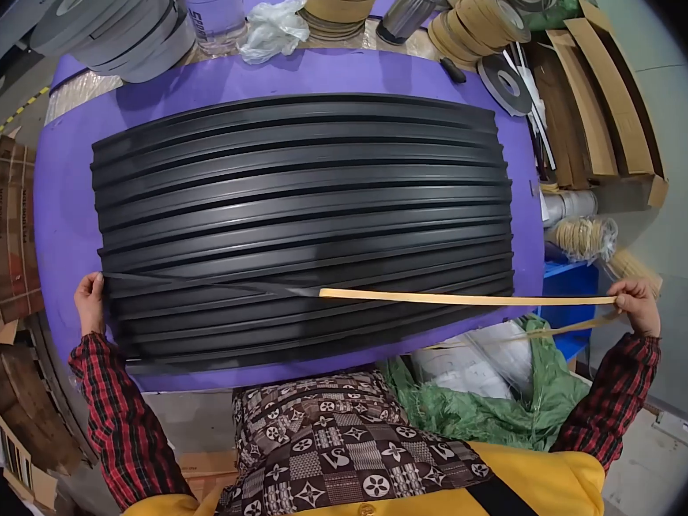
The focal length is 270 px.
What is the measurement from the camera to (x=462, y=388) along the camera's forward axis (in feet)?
3.21

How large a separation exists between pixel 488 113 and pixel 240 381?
742mm

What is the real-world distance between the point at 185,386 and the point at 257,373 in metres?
0.15

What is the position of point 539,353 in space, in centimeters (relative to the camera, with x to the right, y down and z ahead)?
(77.2, 35.8, 81.0)

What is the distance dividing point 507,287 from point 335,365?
1.357ft

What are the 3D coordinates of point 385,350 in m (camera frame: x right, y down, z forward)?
(0.080, 0.173, 0.490)

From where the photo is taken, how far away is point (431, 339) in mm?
511

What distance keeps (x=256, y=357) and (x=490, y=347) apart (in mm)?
1046

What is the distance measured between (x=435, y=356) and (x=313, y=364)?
0.80 m

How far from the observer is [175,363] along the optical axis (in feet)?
1.24

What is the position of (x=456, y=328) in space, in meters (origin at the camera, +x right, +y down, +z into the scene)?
(0.233, 0.141, 0.514)

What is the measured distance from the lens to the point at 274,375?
44.2 centimetres

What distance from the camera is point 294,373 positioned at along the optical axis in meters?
0.45

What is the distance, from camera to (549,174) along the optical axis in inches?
46.19

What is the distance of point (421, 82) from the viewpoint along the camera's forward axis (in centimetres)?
44.5

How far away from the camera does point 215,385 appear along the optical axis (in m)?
0.41

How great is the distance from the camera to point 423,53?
1.487 ft

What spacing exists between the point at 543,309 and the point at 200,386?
135.5 cm
